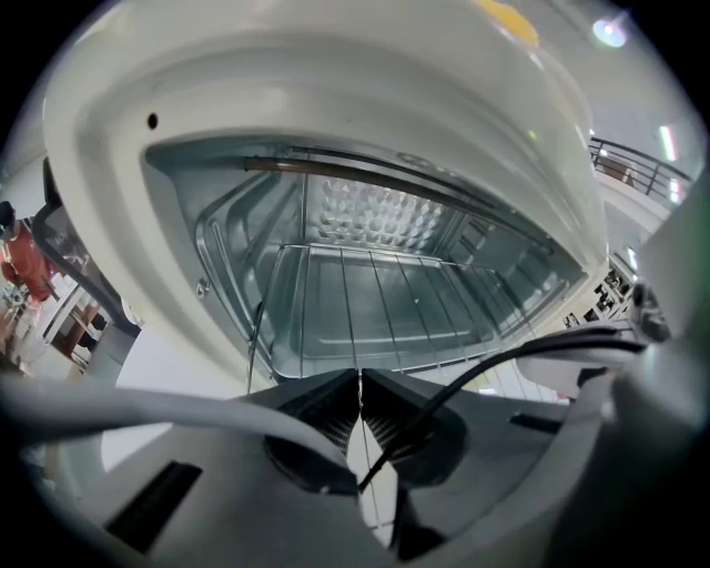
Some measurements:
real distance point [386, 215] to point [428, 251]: 13.7 cm
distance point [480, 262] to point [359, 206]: 23.8 cm
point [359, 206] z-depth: 26.8 cm
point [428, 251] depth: 35.3 cm
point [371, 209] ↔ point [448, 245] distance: 19.1 cm
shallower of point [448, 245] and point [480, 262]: point [480, 262]
